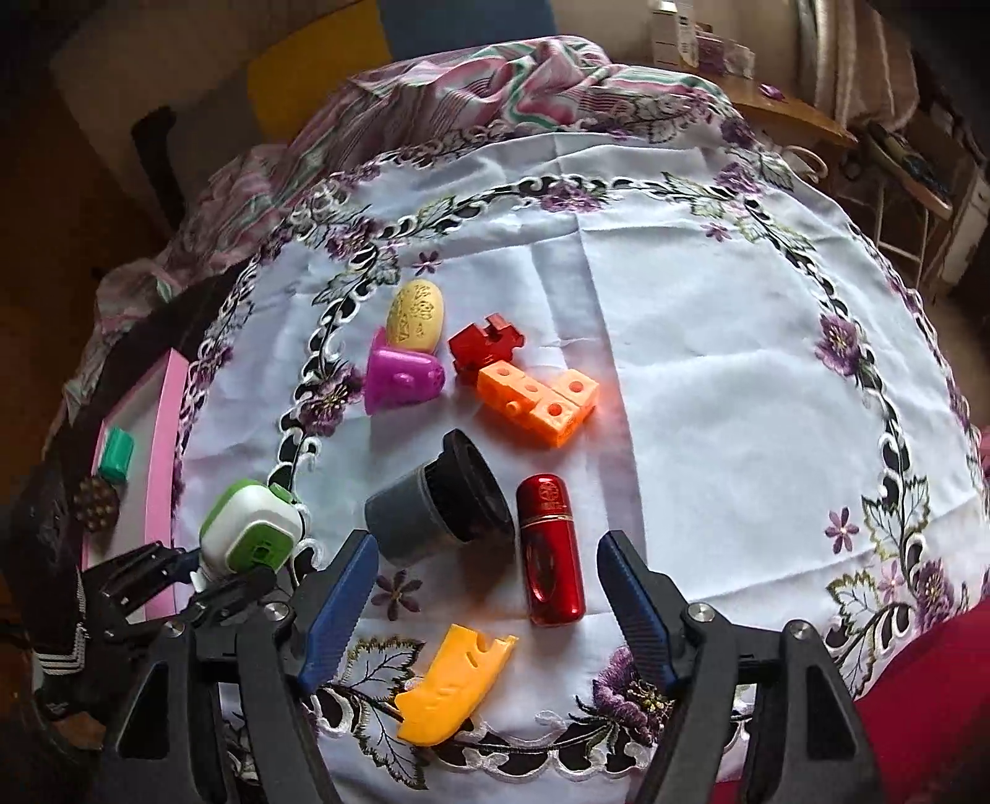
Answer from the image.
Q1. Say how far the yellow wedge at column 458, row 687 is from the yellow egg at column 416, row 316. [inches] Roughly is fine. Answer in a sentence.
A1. As the crow flies, the yellow wedge at column 458, row 687 to the yellow egg at column 416, row 316 is 9in.

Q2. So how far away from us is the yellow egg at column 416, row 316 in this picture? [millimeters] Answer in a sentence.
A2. The distance between the lens and the yellow egg at column 416, row 316 is 244mm.

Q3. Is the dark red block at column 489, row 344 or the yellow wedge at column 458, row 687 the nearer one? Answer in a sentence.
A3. From the camera's viewpoint, the closer of the dark red block at column 489, row 344 and the yellow wedge at column 458, row 687 is the yellow wedge.

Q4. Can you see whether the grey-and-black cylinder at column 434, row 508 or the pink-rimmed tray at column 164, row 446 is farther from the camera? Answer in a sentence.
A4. Between the grey-and-black cylinder at column 434, row 508 and the pink-rimmed tray at column 164, row 446, the greater distance from the camera belongs to the pink-rimmed tray.

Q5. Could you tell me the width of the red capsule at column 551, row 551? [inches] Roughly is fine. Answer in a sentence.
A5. Edge to edge, the red capsule at column 551, row 551 spans 1in.

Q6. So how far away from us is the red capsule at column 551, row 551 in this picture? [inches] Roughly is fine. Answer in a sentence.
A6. The distance between the lens and the red capsule at column 551, row 551 is 6in.

